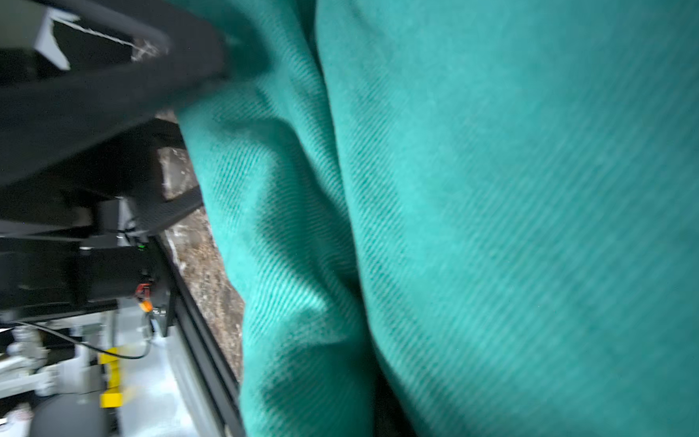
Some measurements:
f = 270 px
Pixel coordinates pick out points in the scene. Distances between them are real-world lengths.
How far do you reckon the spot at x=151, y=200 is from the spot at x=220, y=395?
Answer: Around 0.167 meters, point to point.
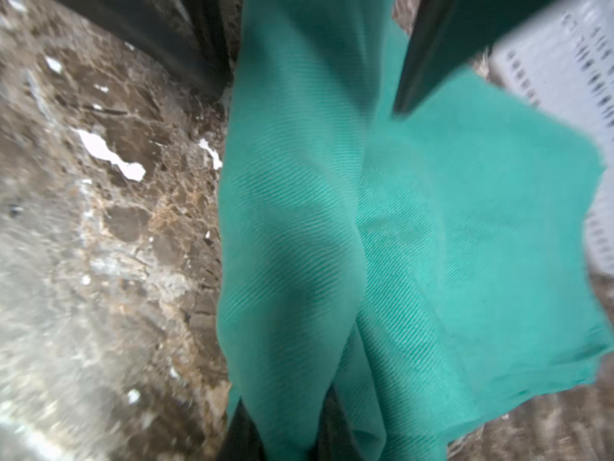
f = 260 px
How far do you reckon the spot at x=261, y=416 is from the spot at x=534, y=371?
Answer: Around 0.233 meters, point to point.
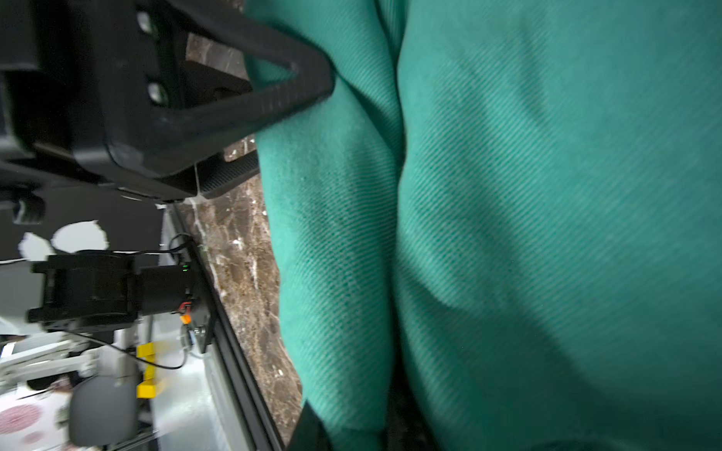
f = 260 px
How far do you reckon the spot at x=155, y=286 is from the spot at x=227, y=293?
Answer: Around 0.117 meters, point to point.
